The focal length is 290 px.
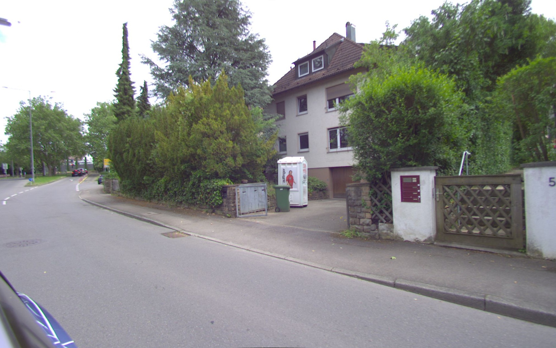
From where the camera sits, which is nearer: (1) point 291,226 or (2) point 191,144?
(1) point 291,226

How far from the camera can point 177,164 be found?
11287mm

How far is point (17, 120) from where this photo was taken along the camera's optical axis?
61086mm

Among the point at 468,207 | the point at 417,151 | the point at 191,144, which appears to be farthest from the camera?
the point at 191,144

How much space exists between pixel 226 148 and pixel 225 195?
5.57 feet

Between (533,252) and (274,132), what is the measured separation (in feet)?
31.0

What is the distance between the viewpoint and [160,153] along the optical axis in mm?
11979

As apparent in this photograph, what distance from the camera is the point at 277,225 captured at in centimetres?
992

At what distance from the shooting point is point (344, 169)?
1922 centimetres

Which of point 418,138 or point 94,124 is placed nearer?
point 418,138

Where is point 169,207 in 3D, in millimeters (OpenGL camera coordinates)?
(-4649, -1481, -12886)

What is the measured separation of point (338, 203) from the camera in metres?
20.1

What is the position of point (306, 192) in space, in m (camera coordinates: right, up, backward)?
(1.51, -0.86, -13.37)

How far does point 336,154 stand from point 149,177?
13445mm

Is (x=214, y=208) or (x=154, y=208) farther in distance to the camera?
(x=154, y=208)

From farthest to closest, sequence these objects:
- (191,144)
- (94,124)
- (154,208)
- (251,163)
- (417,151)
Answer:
(94,124) → (154,208) → (251,163) → (191,144) → (417,151)

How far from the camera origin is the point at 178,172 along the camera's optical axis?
11.0 metres

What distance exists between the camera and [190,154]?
410 inches

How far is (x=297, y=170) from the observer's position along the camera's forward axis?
12810mm

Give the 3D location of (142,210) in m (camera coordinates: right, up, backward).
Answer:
(-6.62, -1.85, -14.61)

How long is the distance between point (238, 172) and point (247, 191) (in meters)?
0.78

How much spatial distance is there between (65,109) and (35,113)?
687cm

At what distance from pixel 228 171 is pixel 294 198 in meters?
3.79
